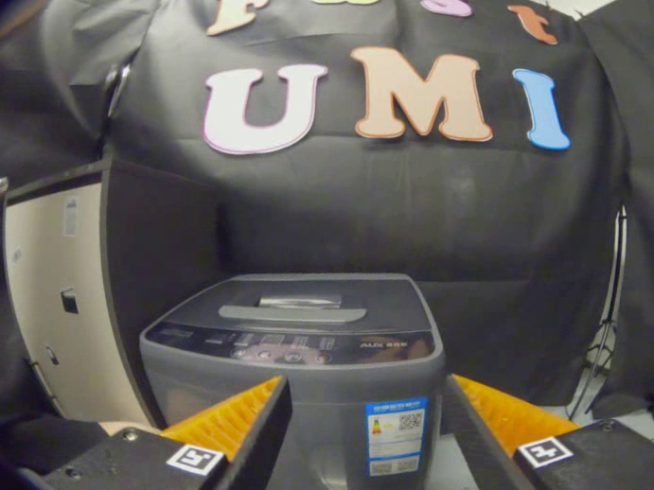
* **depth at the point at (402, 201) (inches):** 25
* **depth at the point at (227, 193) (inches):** 25
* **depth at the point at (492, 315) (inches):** 25
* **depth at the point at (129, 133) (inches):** 25
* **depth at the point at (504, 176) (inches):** 25
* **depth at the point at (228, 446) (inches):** 3
